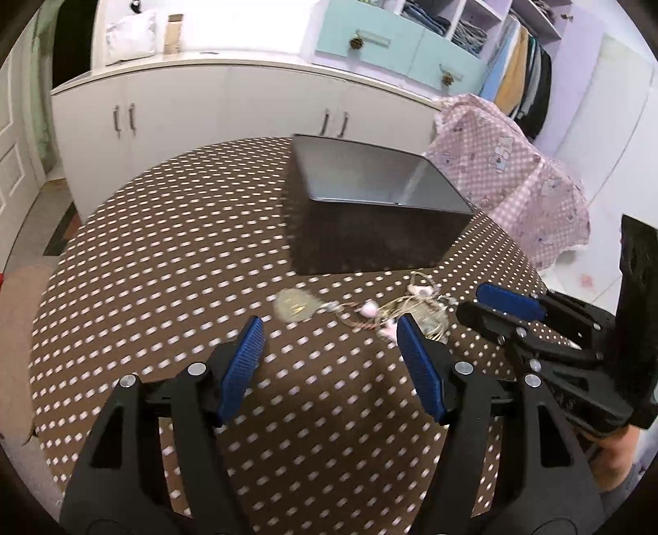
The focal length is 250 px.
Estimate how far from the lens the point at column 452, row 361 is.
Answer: about 8.0 centimetres
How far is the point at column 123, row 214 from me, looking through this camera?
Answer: about 17.0 centimetres
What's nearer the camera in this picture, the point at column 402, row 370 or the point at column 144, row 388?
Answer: the point at column 144, row 388
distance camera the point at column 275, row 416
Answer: about 11.4 centimetres
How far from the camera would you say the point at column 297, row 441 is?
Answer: about 10.7 centimetres
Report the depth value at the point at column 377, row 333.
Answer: about 16.6 centimetres
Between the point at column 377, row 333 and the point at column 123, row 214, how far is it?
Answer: about 23.5 centimetres
